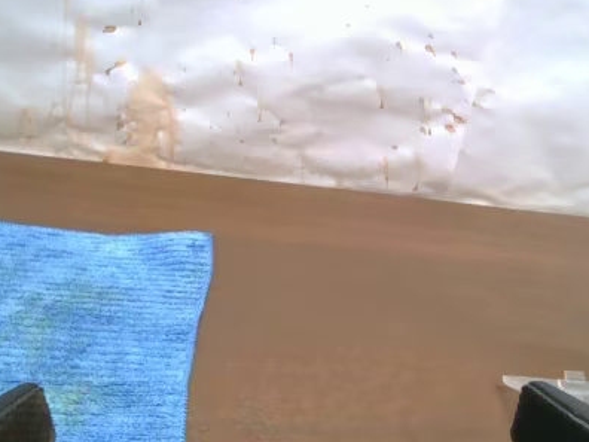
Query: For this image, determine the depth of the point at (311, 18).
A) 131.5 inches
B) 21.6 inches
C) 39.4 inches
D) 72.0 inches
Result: B
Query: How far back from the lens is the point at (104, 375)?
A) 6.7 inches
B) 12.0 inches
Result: B
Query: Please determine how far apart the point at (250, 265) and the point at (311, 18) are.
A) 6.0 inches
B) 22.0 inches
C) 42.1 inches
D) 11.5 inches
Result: D
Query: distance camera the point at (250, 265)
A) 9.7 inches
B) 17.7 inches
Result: B
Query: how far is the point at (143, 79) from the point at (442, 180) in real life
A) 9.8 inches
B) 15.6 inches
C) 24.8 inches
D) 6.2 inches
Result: B
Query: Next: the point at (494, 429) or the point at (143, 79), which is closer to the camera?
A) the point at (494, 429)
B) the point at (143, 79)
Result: A
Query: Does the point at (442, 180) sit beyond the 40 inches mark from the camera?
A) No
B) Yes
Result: A
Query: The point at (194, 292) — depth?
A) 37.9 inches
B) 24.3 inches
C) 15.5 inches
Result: C
